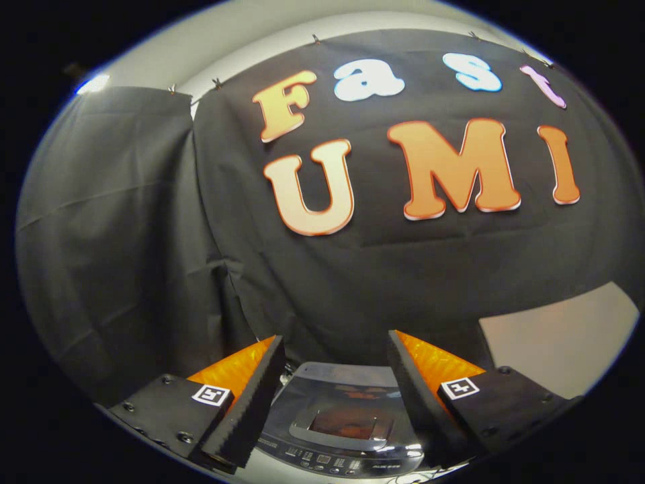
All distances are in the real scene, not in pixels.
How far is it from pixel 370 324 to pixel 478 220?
538 mm

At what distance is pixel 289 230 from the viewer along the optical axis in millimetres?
763

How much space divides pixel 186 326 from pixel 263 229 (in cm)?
56.2

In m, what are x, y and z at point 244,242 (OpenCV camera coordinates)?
(-0.318, 0.001, 0.849)

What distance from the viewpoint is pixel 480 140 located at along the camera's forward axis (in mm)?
443

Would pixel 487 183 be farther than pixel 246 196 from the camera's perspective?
No

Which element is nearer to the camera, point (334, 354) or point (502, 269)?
point (502, 269)

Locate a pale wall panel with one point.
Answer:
(560, 337)

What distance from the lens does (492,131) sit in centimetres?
41.2

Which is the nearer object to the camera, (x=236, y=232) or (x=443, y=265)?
(x=443, y=265)

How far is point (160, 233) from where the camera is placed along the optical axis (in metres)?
0.686

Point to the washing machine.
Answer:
(341,419)

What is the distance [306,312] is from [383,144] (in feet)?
2.417

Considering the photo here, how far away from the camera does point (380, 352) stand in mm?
712

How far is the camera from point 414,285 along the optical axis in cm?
62.2

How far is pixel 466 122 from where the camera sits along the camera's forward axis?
0.443m

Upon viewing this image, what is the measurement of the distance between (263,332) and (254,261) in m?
0.364

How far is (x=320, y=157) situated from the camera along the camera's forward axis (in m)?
0.654

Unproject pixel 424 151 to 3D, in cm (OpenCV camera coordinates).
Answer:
(29.3, -30.4, 52.5)
